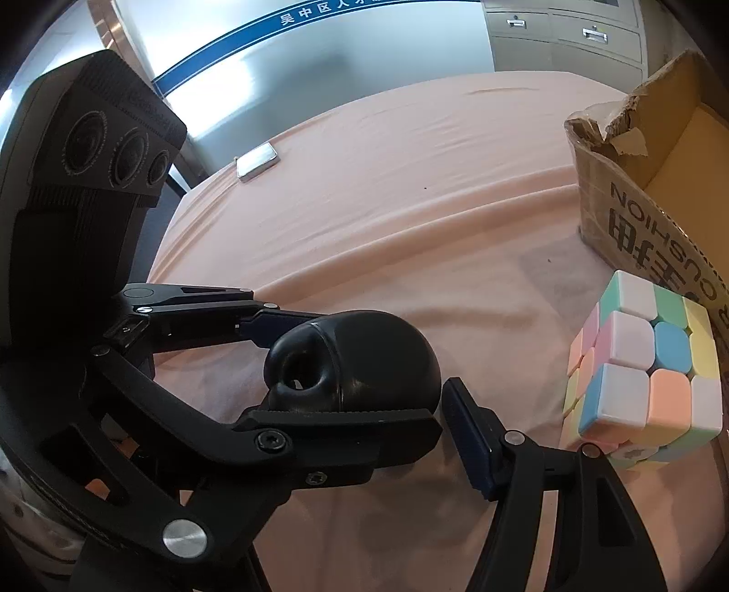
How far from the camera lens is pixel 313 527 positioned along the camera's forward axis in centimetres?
9.5

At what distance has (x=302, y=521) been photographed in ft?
0.322

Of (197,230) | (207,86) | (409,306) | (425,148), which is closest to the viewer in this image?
(409,306)

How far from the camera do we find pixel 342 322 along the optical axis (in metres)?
0.092

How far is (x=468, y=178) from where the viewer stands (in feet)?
0.673

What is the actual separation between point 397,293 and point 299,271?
73 mm

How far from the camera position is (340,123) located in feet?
1.271

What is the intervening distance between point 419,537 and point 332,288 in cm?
14.6

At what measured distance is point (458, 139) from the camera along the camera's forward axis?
25.2cm

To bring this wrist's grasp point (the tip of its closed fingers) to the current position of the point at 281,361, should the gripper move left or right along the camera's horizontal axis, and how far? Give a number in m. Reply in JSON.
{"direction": "left", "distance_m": 0.029}

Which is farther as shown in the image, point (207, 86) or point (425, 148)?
point (207, 86)

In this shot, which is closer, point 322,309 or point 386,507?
point 386,507

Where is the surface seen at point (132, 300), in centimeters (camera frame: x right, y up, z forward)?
(-9.9, 0.1, 8.9)

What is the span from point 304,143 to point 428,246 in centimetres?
32.3

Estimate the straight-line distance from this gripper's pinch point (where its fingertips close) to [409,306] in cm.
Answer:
4.7

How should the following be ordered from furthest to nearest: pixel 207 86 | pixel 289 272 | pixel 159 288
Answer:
pixel 207 86 → pixel 289 272 → pixel 159 288

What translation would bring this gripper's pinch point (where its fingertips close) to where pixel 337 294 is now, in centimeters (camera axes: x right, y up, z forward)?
(-1.8, 4.2, 4.2)

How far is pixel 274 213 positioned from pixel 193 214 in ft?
0.679

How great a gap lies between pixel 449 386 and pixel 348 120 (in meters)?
0.440

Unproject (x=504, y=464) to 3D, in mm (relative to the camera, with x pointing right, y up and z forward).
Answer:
(38, -44, 61)

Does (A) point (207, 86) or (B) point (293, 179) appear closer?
(B) point (293, 179)

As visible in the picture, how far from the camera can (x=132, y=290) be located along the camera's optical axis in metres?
0.097

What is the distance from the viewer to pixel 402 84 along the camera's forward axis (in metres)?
1.025

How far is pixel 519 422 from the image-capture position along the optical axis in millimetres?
99

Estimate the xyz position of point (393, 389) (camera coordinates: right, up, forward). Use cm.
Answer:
(0.8, -2.6, 8.2)

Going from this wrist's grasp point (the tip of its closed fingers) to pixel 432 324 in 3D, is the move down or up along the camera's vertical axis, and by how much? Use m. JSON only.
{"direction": "up", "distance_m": 0.026}

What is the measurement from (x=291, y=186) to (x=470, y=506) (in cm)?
32.0
